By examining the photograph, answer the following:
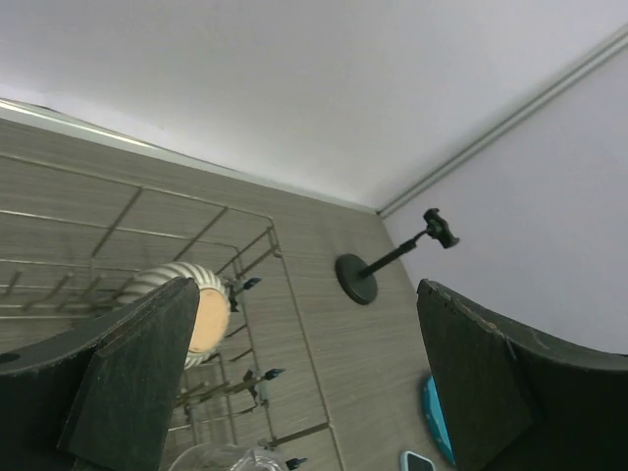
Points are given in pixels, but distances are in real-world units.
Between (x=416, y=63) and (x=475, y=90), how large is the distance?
191 millimetres

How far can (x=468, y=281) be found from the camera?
924 millimetres

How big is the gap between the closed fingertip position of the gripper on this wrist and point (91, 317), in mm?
351

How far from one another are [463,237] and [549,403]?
0.931m

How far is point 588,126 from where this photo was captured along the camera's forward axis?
792mm

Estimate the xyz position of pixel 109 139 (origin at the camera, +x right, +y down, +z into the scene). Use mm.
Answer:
(-298, -142, 554)

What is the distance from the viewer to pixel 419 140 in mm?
873

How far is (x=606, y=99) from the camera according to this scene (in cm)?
77.5

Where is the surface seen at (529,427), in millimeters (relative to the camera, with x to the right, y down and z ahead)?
(42, 37, 74)

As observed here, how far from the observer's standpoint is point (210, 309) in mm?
350

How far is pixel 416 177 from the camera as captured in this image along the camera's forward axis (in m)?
1.007

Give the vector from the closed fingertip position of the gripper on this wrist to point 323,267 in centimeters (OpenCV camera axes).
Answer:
(1.9, 3.9, 59.4)

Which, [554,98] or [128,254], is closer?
[128,254]

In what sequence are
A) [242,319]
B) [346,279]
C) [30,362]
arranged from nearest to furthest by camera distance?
1. [30,362]
2. [242,319]
3. [346,279]

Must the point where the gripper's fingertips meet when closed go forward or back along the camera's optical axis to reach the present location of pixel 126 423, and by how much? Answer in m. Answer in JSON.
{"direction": "back", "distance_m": 0.058}

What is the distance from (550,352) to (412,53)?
667 millimetres

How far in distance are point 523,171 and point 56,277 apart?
90.0cm

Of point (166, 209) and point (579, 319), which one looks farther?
point (579, 319)

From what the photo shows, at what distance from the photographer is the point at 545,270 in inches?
32.26

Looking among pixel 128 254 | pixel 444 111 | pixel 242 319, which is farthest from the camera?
pixel 444 111

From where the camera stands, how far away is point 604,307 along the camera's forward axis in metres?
0.746

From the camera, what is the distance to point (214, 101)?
60.2 centimetres

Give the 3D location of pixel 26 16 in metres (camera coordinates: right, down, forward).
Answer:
(-0.317, -0.244, 0.420)

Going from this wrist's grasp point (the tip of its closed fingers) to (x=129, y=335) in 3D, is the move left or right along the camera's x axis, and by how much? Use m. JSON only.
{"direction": "left", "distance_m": 0.041}

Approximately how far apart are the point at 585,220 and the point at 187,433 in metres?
0.821

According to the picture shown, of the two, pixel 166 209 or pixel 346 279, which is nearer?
pixel 166 209

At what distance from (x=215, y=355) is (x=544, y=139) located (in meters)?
0.816
